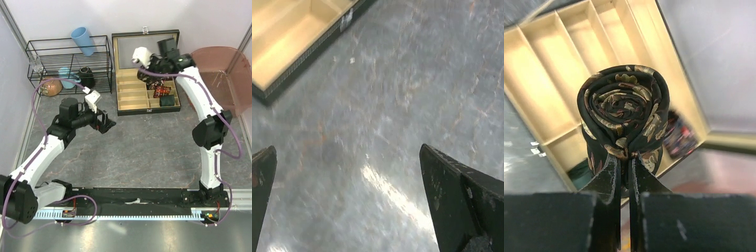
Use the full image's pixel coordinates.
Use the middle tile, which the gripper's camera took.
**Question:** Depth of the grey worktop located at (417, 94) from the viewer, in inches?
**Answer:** 15.8 in

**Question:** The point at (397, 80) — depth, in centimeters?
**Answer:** 40.1 cm

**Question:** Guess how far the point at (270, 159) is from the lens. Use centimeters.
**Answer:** 13.4 cm

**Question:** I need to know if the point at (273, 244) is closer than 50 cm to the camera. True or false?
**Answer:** True

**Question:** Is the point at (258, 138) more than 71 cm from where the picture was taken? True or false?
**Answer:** False

